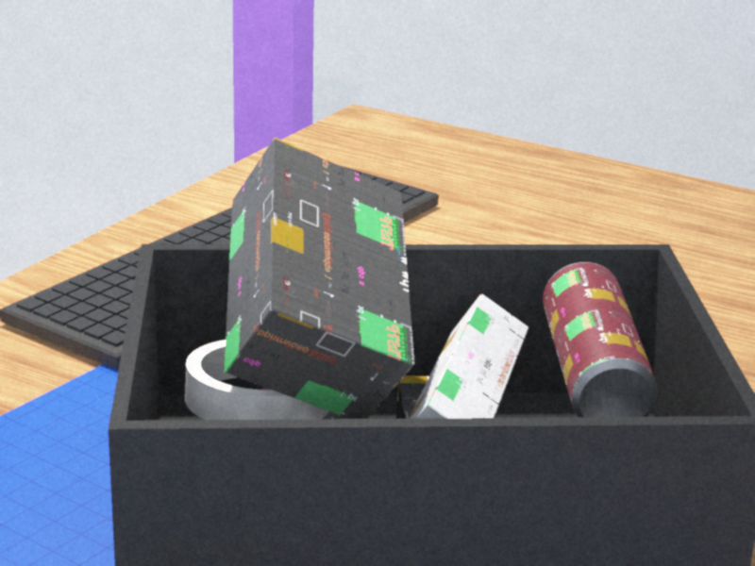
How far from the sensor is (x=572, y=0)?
502.7 centimetres

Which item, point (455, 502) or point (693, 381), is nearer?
point (455, 502)

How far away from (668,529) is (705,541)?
0.025 m

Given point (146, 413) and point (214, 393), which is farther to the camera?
point (146, 413)

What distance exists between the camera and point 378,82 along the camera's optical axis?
4.196m

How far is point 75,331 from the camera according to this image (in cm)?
122.9

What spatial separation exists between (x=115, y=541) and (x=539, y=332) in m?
0.381

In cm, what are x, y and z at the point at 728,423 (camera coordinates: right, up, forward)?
(20.2, -8.1, 91.3)

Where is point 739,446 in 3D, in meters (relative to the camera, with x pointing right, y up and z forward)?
(0.210, -0.095, 0.918)

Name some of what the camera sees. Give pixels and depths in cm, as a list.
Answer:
- can (598, 343): 97.6 cm

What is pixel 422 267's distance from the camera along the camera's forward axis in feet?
3.720

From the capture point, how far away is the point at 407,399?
106.7 cm

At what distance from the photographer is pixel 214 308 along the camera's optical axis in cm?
113.7

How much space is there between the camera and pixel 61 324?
1238mm

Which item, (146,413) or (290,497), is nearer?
(290,497)

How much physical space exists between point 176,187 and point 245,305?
255.1cm

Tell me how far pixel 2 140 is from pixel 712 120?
1.748 metres

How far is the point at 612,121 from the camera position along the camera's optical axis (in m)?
3.962
